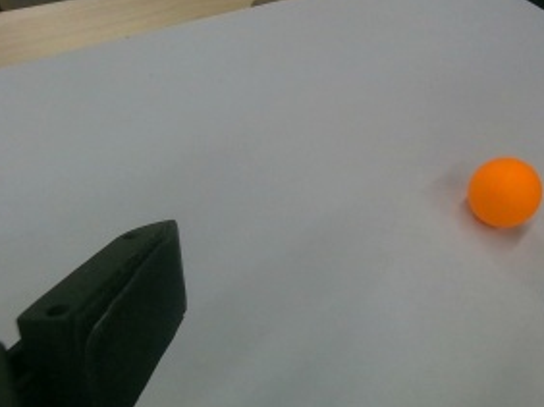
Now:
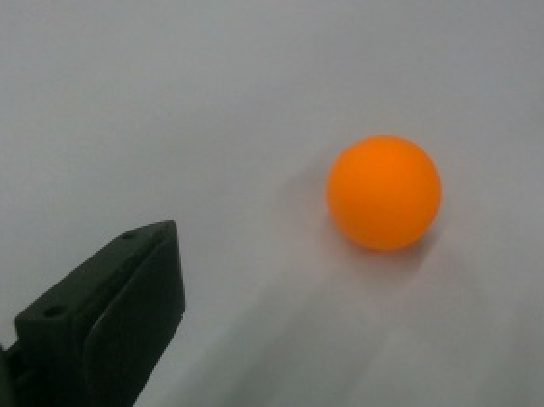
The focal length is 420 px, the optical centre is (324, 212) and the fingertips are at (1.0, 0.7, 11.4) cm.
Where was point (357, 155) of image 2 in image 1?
[493, 167]
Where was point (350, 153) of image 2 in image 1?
[487, 165]
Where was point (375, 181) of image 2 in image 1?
[504, 183]
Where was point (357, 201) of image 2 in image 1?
[491, 193]
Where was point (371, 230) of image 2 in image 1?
[497, 212]
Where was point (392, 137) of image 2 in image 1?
[513, 159]
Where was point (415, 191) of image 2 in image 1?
[525, 193]
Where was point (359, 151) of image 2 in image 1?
[494, 165]
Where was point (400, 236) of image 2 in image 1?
[512, 219]
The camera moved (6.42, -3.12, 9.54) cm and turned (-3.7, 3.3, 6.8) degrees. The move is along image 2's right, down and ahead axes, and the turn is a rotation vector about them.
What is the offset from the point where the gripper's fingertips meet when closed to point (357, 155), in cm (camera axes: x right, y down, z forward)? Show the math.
In image 1: (493, 167)
Lens distortion: small
With the camera's turn undone = (493, 167) rotated by (3.7, -3.3, -6.8) degrees = (459, 122)
Shift in x = 459 - 357 = 102 px
Pixels from centre = 459 - 324 = 135 px
Depth = (focal length * move right - pixels from centre * move ahead) / shift = (420 * 6.42 - 135 * 9.54) / 102 = (2696.4 - 1287.9) / 102 = 1408.5 / 102 = 13.8 cm
Right of the camera = (x - centre x) * depth / focal length = (357 - 324) * 13.8 / 420 = 1.1 cm
Down from the camera = (y - centre y) * depth / focal length = (155 - 212) * 13.8 / 420 = -1.9 cm
Offset = (right, down, depth) - fingertips = (1.1, -1.9, 13.8) - (1.0, 0.7, 11.4) = (0.1, -2.6, 2.4) cm
If I closed now, would that point be between the fingertips? no
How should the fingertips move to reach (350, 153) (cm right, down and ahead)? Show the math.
In image 1: (487, 165)
Lens distortion: small
With the camera's turn undone = (487, 165) rotated by (3.7, -3.3, -6.8) degrees = (453, 121)
Shift in x = 453 - 350 = 103 px
Pixels from centre = 453 - 324 = 129 px
Depth = (focal length * move right - pixels from centre * move ahead) / shift = (420 * 6.42 - 129 * 9.54) / 103 = (2696.4 - 1230.66) / 103 = 1465.74 / 103 = 14.2 cm
Right of the camera = (x - centre x) * depth / focal length = (350 - 324) * 14.2 / 420 = 0.9 cm
Down from the camera = (y - centre y) * depth / focal length = (153 - 212) * 14.2 / 420 = -2.0 cm
Offset = (right, down, depth) - fingertips = (0.9, -2.0, 14.2) - (1.0, 0.7, 11.4) = (-0.1, -2.7, 2.8) cm
If I closed now, would that point be between the fingertips? no
